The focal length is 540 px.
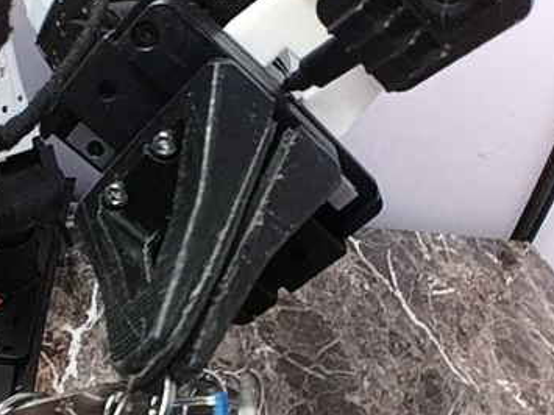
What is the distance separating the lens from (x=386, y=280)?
631 mm

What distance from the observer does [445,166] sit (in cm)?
77.3

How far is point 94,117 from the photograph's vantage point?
152 millimetres

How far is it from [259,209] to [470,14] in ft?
0.228

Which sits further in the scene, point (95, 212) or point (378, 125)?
point (378, 125)

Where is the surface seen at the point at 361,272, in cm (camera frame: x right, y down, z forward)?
(10.1, 7.7, 63.5)

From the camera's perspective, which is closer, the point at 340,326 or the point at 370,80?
the point at 370,80

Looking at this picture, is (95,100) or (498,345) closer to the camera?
(95,100)

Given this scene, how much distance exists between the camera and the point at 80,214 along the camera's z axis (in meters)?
0.147

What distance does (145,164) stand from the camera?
5.38 inches

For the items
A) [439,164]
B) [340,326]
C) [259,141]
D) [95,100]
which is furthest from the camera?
[439,164]

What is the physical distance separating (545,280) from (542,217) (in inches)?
5.81

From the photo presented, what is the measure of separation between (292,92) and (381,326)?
1.436 ft

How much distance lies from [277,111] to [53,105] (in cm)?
7.1

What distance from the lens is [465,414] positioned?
471 millimetres

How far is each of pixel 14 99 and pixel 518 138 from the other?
0.703 metres

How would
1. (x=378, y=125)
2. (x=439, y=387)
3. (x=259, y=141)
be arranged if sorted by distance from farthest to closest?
(x=378, y=125), (x=439, y=387), (x=259, y=141)

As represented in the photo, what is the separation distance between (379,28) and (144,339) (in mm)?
91

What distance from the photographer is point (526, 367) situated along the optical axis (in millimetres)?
550

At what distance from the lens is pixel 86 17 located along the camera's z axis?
0.241 meters

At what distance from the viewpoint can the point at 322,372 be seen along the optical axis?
0.479 metres

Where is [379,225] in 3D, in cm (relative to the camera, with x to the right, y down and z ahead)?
(15.5, 2.6, 79.9)

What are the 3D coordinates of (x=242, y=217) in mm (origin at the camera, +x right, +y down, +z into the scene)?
(-7, 2, 115)
